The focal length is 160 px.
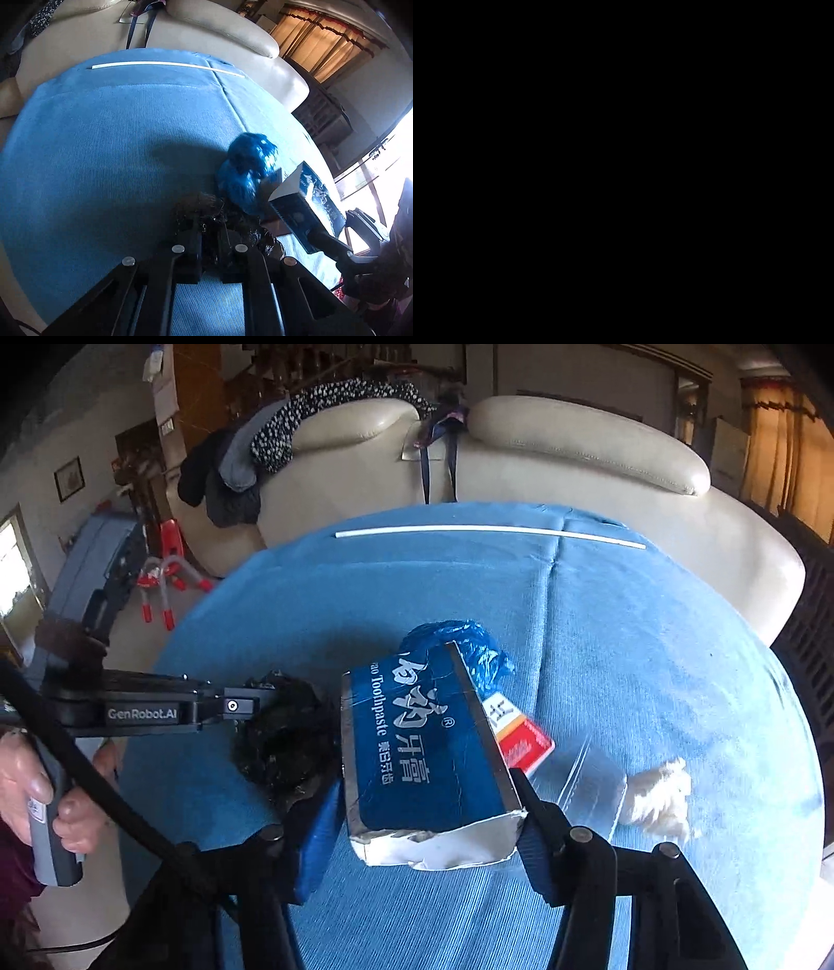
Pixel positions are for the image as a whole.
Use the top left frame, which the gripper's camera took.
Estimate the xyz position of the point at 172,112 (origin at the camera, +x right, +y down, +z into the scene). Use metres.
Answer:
(-0.056, -0.109, 0.248)

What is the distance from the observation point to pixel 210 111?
29.9 centimetres

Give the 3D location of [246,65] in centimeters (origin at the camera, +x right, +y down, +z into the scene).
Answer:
(18.8, -51.7, 58.4)

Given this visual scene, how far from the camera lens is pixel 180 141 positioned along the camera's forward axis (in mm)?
223

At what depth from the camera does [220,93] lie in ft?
1.207

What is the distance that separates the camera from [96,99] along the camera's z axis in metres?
0.191

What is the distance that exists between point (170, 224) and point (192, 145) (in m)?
0.121

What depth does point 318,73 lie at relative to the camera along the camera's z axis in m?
1.881

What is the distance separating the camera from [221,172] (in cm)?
19.6

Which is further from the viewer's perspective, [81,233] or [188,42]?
[188,42]

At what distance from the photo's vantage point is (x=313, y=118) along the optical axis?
160.2 centimetres

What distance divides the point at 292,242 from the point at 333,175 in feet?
4.981

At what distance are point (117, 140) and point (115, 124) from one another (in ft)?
0.103

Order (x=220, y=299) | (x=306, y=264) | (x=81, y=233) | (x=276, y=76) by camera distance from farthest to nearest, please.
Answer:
1. (x=276, y=76)
2. (x=306, y=264)
3. (x=220, y=299)
4. (x=81, y=233)

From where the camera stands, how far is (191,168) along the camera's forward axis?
0.206 metres

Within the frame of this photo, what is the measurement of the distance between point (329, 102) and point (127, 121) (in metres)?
2.163

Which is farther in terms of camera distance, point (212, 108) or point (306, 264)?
point (212, 108)
